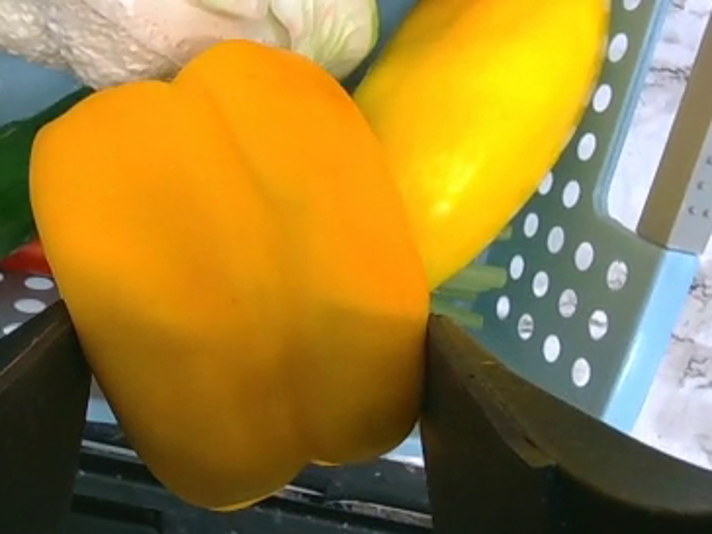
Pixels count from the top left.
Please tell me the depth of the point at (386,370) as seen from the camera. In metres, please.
0.133 m
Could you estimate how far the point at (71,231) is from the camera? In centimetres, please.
12.1 cm
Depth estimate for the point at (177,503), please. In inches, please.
11.2 in
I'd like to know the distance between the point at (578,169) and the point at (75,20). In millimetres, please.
155 mm
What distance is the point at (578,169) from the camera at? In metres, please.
0.235 m
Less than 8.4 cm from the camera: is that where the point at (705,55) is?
No
